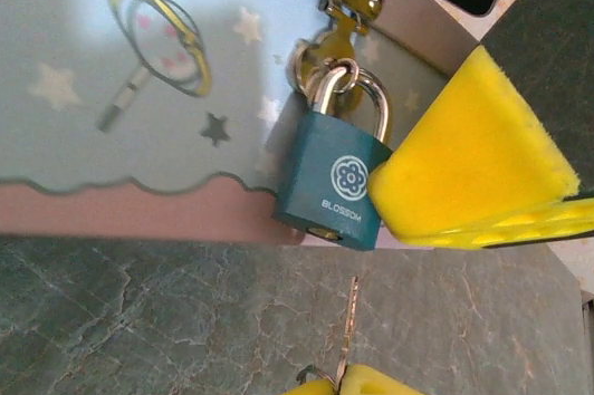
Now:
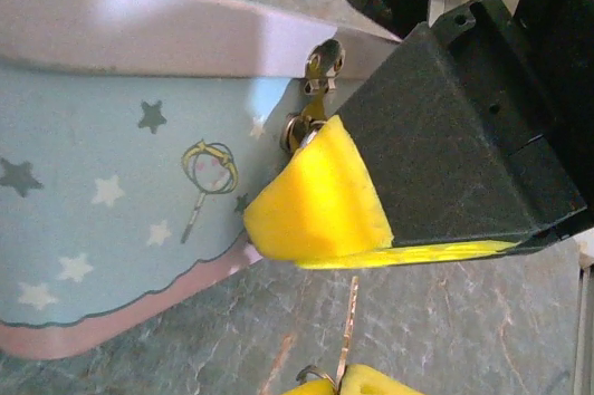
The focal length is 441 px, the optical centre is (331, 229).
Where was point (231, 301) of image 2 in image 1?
[244, 378]
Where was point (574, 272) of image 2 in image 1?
[578, 312]
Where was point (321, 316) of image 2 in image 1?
hidden
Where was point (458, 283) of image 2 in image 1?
[477, 333]
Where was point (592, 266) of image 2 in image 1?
[590, 302]
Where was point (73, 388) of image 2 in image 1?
out of view
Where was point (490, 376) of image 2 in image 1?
out of view
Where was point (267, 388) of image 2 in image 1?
out of view
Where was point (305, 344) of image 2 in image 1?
out of view
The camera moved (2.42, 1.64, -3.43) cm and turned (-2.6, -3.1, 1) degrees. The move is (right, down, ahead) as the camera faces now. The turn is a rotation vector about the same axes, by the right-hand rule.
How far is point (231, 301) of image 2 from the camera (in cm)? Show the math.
Match in image 1: (244, 378)
Lens distortion: small
Corrected for the turn = (244, 378) rotated by (2.6, 3.1, -1) degrees = (272, 356)
Parallax in y = 356 − 301 = 55 px
Pixels from centre = 356 − 229 = 127 px
Depth = (focal length × move down − pixels from centre × move ahead) ÷ parallax = (441 × 1.64 − 127 × (-3.43)) ÷ 55 = (723.24 − (-435.61)) ÷ 55 = 1158.85 ÷ 55 = 21.1 cm
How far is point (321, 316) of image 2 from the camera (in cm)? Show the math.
Match in image 1: hidden, so can't triangulate
Depth by eye ≈ 23.9 cm
